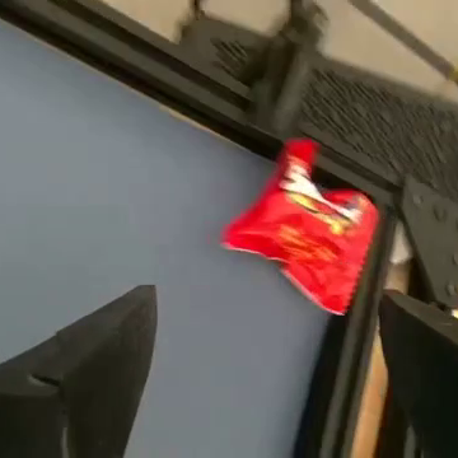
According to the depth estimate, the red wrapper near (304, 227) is nineteen centimetres from the camera.
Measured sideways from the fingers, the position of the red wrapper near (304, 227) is two centimetres right.
